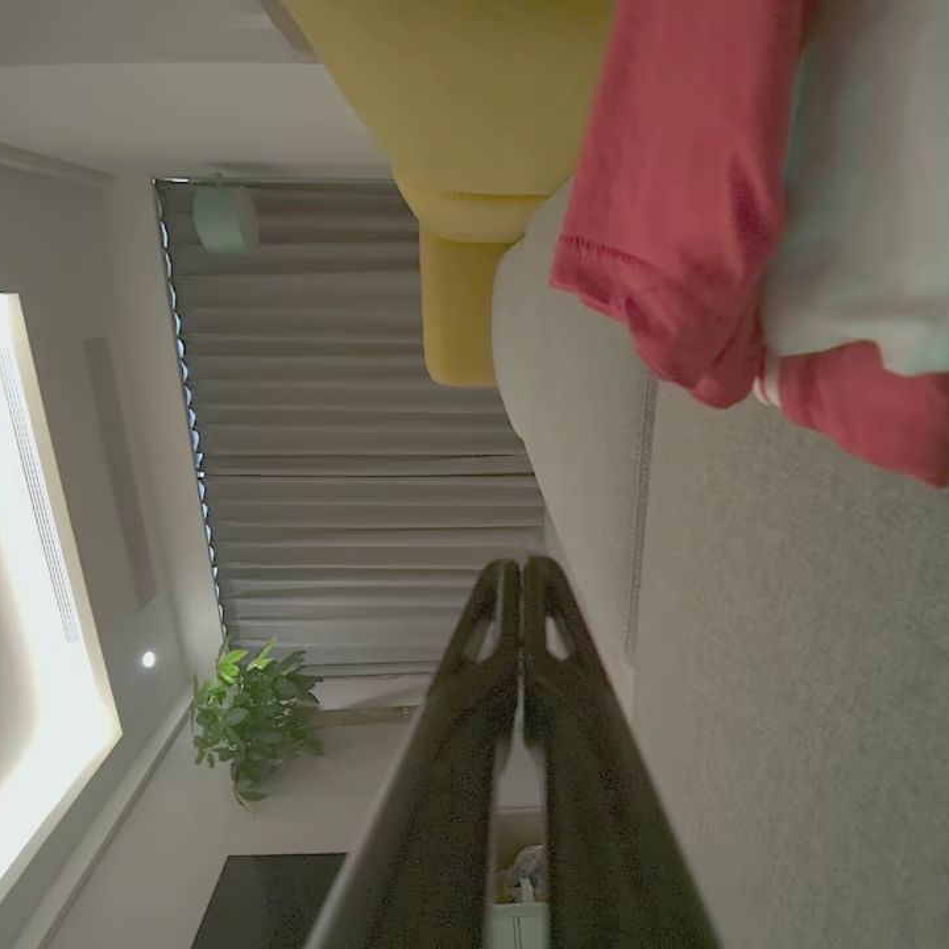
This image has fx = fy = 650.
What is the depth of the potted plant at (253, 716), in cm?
336.1
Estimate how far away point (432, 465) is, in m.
3.83
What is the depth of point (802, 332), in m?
0.14
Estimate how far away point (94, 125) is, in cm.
211.0
